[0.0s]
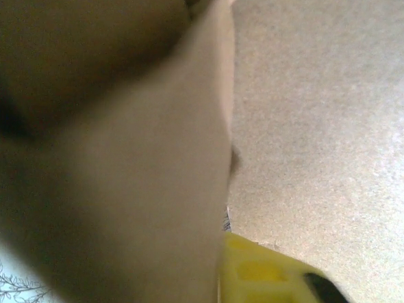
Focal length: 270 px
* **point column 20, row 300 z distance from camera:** 17 centimetres
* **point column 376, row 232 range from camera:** 18 centimetres
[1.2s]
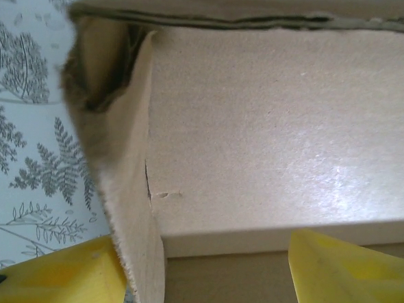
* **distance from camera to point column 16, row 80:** 17 centimetres
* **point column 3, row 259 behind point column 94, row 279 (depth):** 11 centimetres
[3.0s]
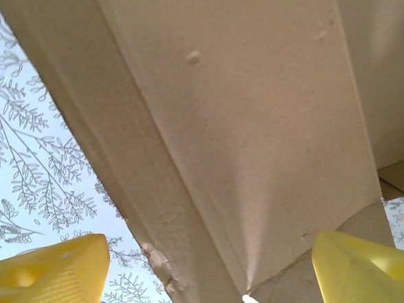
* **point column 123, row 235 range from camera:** 25 centimetres
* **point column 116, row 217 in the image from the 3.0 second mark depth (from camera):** 24 centimetres
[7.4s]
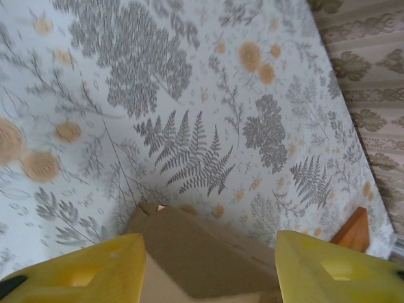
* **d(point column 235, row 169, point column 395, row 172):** 48 centimetres
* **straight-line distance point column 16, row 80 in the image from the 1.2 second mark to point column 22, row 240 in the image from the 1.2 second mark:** 11 centimetres
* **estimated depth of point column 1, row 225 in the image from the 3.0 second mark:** 22 centimetres
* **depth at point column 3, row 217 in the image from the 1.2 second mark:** 18 centimetres
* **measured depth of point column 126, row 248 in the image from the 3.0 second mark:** 25 centimetres
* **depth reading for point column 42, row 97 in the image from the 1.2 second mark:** 18 centimetres
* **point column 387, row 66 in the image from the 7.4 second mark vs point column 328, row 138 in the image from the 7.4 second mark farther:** point column 328, row 138 in the image from the 7.4 second mark
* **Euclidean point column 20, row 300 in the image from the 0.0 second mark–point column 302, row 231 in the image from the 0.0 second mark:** 19 centimetres
